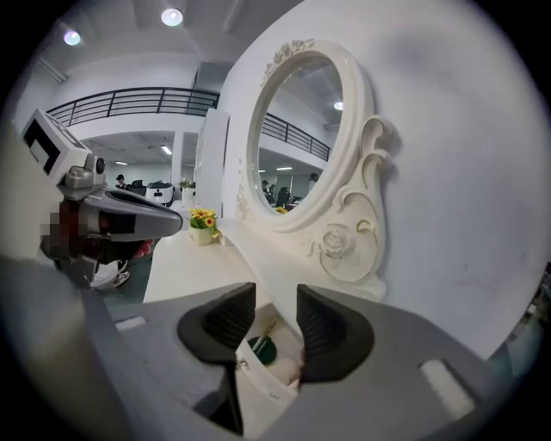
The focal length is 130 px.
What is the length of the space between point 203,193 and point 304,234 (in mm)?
1374

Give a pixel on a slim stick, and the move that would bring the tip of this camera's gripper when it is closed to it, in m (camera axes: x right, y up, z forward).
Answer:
(269, 330), offset (-0.008, -0.162, 0.107)

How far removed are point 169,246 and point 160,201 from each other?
2.325 m

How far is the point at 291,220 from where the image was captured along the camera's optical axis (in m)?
0.336

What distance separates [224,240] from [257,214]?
0.209 m

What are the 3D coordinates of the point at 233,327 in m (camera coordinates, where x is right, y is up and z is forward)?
(-0.028, -0.068, 0.067)

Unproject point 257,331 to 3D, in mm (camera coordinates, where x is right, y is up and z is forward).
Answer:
(-38, -216, 211)

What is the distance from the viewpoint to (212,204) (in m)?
1.403

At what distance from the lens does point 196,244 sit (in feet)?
1.735

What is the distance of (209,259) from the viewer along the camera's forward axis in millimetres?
447

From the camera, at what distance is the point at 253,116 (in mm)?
491

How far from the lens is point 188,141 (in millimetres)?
2828

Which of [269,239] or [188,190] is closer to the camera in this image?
[269,239]

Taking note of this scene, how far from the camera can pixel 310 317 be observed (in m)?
0.077

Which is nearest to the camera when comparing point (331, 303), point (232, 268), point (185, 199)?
point (331, 303)

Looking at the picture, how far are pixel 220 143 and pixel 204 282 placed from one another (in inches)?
57.46

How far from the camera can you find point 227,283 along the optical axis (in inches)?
13.46

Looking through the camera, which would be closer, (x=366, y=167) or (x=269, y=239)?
(x=366, y=167)
